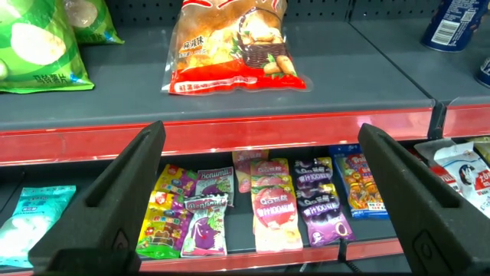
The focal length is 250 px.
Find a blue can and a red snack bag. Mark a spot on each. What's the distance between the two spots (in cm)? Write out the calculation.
Blue can: pixel (456, 19), depth ≈ 39.6 cm
Red snack bag: pixel (228, 54), depth ≈ 31.2 cm
Gap in the image plane ≈ 36.2 cm
Depth gap = 39.6 − 31.2 = 8.4 cm
Distance = √(gap in the image plane² + depth gap²) = √(36.2² + 8.4²) = 37.2 cm
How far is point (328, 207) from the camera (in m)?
0.661
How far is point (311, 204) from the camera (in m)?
0.670
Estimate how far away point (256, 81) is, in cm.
32.8
